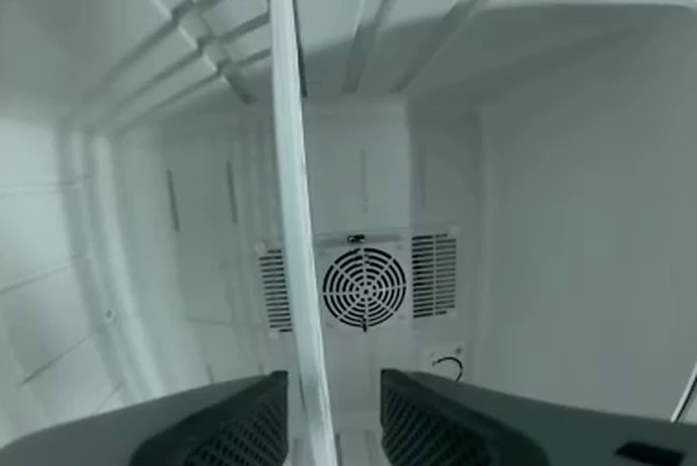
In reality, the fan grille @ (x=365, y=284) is 8.2 centimeters wide.
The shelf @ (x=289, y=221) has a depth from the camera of 7.7 centimeters.
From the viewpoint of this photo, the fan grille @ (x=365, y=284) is 25.9 centimeters away.
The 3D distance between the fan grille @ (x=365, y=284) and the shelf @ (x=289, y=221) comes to 19.3 centimeters.
